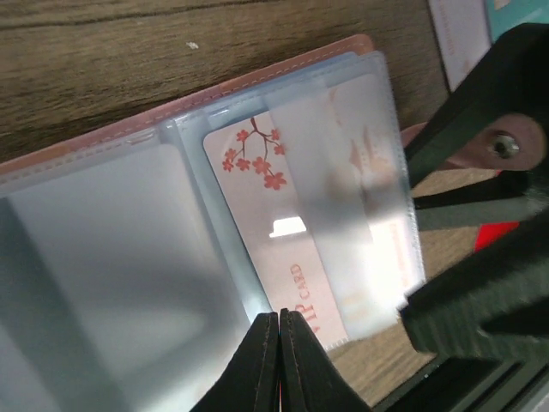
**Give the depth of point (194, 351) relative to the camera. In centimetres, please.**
9.4cm

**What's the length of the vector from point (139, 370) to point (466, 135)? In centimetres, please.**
11.7cm

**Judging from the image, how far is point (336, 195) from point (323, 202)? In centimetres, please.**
0.5cm

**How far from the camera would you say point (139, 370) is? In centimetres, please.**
8.7cm

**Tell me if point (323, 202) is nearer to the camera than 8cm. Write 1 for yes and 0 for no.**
0

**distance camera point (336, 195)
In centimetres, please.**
10.6cm

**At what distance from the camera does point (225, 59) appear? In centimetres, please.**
9.8cm

